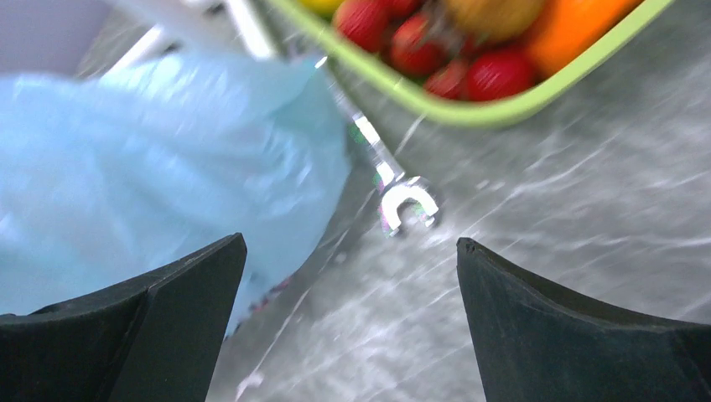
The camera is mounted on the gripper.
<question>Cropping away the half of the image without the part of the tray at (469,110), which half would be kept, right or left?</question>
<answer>Right.</answer>
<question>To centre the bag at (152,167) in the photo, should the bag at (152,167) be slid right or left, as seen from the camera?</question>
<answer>Right.</answer>
